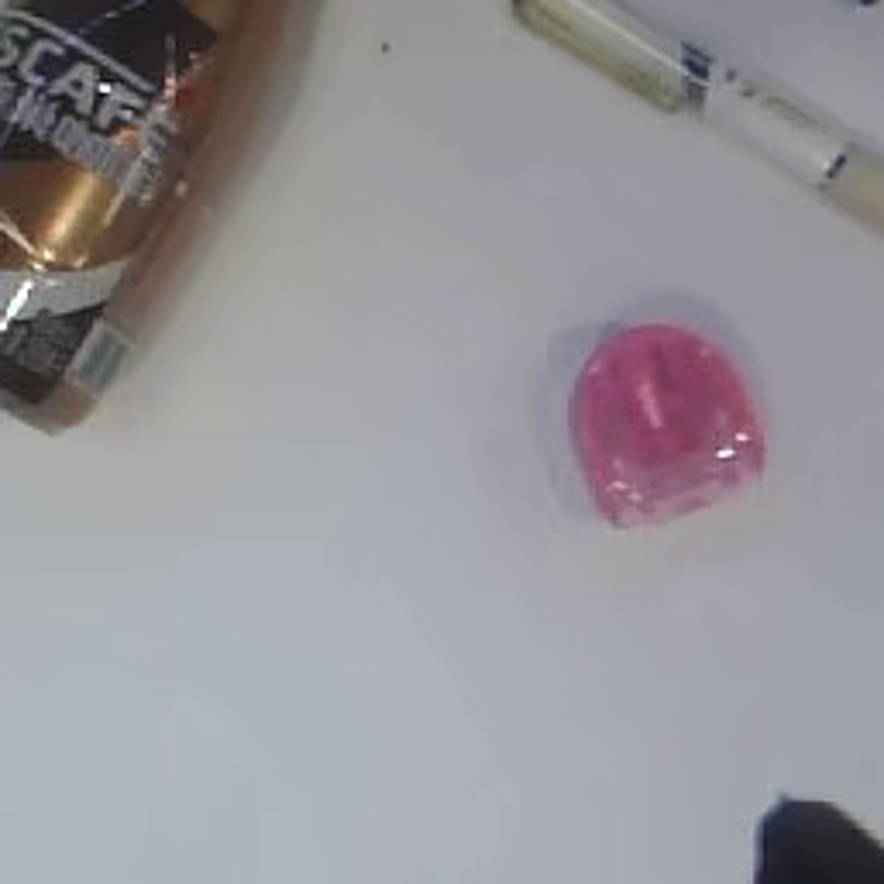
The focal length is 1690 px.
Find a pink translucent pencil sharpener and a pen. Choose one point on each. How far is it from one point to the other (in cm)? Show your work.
Pink translucent pencil sharpener: at (665, 424), depth ≈ 35.8 cm
Pen: at (558, 5), depth ≈ 37.1 cm
Difference across the image ≈ 9.5 cm
Depth difference = 37.1 - 35.8 = 1.3 cm
Total distance = sqrt(difference across the image^2 + depth difference^2) = sqrt(9.5^2 + 1.3^2) = 9.6 cm
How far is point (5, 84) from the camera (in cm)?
33.2
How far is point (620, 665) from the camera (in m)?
0.372
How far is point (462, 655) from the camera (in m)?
0.375
